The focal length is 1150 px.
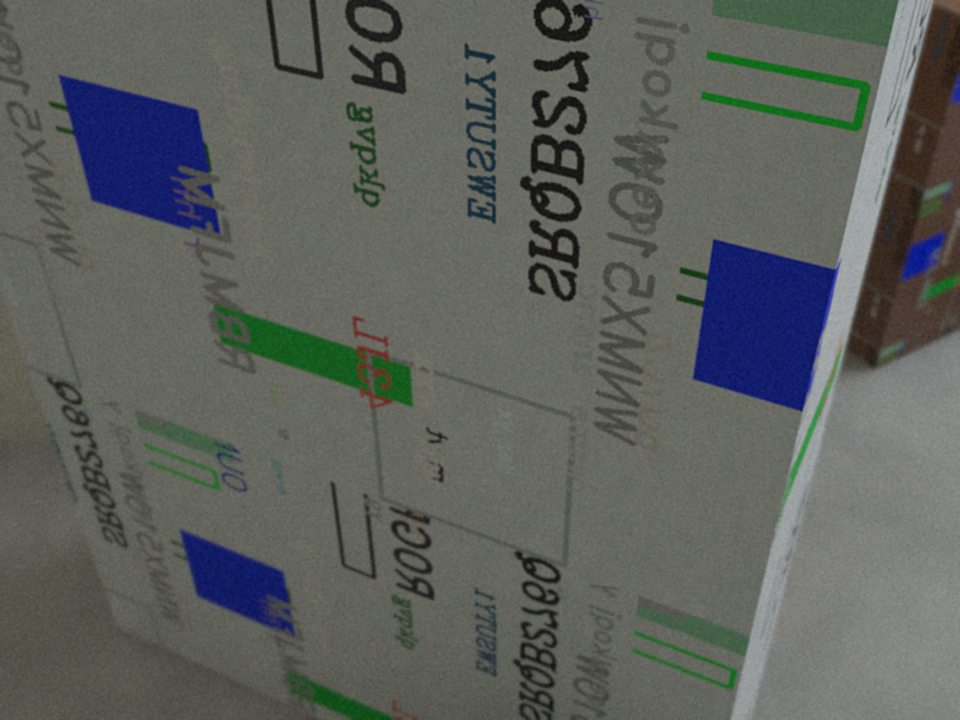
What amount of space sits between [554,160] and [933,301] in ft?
1.096

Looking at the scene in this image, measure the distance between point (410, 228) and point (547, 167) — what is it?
1.36 inches

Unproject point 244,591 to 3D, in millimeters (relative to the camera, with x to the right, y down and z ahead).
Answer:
(-68, 67, 332)

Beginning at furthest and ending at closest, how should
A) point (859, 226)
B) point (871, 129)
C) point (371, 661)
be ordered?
point (371, 661)
point (859, 226)
point (871, 129)

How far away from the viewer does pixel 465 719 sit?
0.318 m

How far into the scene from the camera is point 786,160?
175mm

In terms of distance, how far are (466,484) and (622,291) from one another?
0.072 m

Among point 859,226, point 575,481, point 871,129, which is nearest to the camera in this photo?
point 871,129

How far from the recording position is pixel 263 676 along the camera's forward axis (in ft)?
1.178

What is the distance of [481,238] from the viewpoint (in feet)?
0.694

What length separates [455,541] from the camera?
0.889ft

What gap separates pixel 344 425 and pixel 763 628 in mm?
113

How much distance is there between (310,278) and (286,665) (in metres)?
0.156

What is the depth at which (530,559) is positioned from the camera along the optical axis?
0.860ft

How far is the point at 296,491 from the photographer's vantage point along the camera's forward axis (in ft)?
0.948

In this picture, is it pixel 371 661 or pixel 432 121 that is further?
pixel 371 661

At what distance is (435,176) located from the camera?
0.681 feet

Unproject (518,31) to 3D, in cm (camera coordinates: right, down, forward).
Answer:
(0.6, -5.2, 18.2)

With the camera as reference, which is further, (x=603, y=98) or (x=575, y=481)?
(x=575, y=481)

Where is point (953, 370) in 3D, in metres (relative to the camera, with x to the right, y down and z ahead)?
(0.200, 0.004, 0.484)

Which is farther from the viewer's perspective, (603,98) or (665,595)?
(665,595)

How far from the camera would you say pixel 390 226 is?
8.67 inches

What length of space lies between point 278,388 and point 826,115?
0.145m
